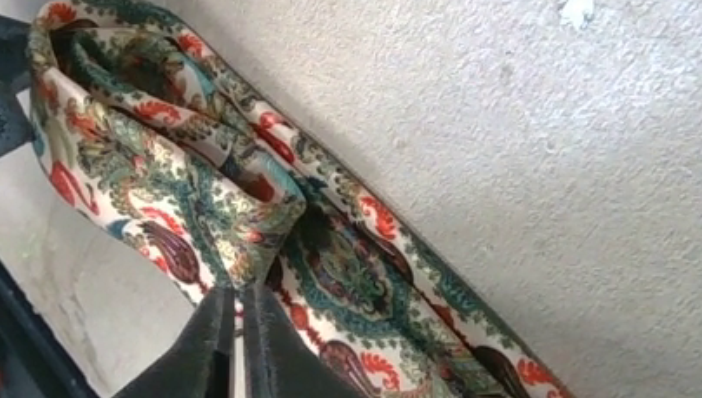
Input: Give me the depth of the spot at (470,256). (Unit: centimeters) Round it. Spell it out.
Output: fourteen centimetres
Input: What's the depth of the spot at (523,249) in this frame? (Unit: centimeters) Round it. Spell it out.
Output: fourteen centimetres
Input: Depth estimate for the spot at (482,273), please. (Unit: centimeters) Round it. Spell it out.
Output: fourteen centimetres
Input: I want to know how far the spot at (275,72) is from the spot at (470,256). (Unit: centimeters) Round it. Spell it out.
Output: six centimetres
